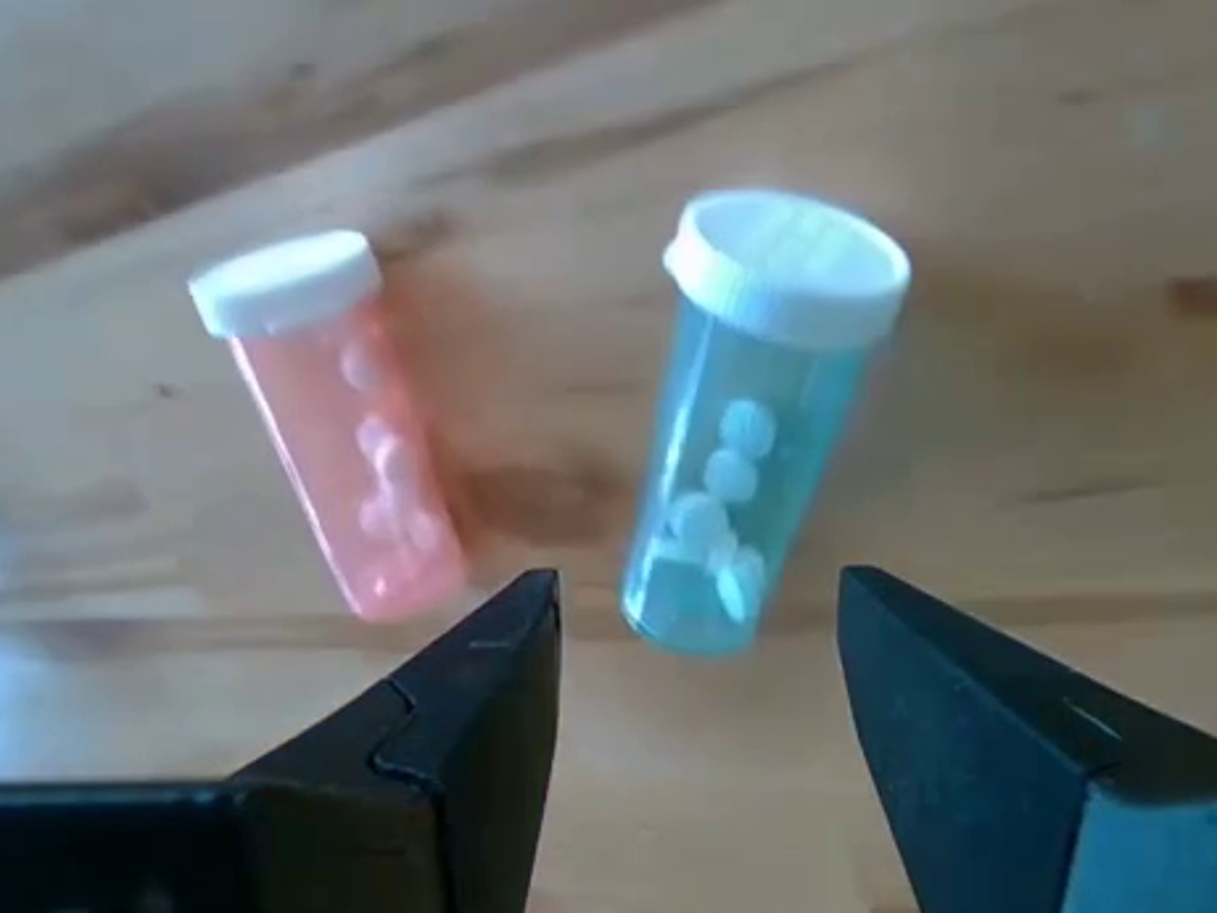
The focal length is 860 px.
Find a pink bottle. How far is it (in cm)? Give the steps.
Location: (333, 420)
Edge pixels: (272, 243), (404, 620)
Apparent size = √((404 − 272)² + (620 − 243)²) = 399 px
Actual size ≈ 6.8 cm
Depth = focal length × actual size ÷ apparent size = 860 × 6.8 ÷ 399 = 14.7 cm
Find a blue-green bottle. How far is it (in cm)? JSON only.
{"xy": [745, 431], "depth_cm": 10.7}
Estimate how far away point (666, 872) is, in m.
0.188
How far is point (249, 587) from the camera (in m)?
0.197
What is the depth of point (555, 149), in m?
0.116
